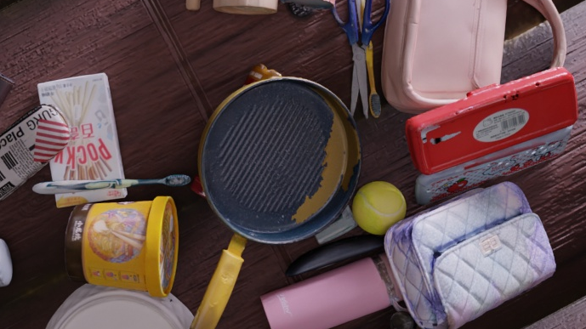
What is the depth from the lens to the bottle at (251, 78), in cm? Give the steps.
Opposite edges: (268, 67), (191, 190)
True size across the line of sight ≈ 17.7 cm
Size in the image = √((268 − 191)² + (190 − 67)²) = 145 px
Focal length ≈ 780 px
Depth = focal length × true size ÷ size in the image = 780 × 17.7 ÷ 145 = 95.2 cm
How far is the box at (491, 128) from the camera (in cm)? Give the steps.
Opposite edges: (411, 159), (577, 98)
True size across the line of sight ≈ 21.1 cm
Size in the image = √((577 − 411)² + (159 − 98)²) = 177 px
Depth = focal length × true size ÷ size in the image = 780 × 21.1 ÷ 177 = 93.0 cm
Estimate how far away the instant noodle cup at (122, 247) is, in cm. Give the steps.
Opposite edges: (65, 247), (179, 247)
True size across the line of sight ≈ 13.5 cm
Size in the image = 179 − 65 = 114 px
Depth = focal length × true size ÷ size in the image = 780 × 13.5 ÷ 114 = 92.4 cm
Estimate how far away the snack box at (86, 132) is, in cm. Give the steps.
Opposite edges: (71, 77), (92, 202)
True size across the line of sight ≈ 15.7 cm
Size in the image = √((92 − 71)² + (202 − 77)²) = 127 px
Depth = focal length × true size ÷ size in the image = 780 × 15.7 ÷ 127 = 96.4 cm
